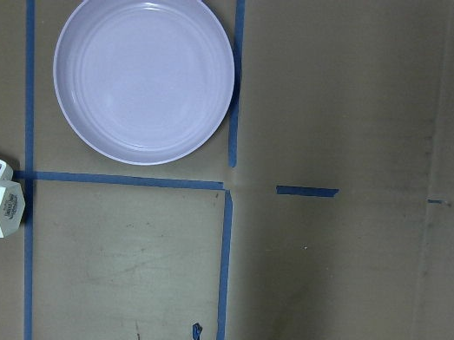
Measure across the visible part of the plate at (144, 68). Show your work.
Physical size ≈ 19.9 cm
Edges: (54, 82), (233, 82)
Size in pixels = 233 - 54 = 179 px
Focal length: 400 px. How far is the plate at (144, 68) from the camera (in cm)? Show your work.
Depth = focal length · physical size / size in pixels = 400 · 19.9 / 179 = 44.5 cm
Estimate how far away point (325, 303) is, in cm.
49.6
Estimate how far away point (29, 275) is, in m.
0.494
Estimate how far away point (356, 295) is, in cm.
49.5
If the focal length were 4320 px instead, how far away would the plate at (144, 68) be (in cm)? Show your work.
Depth = focal length · physical size / size in pixels = 4320 · 19.9 / 179 = 480.3 cm
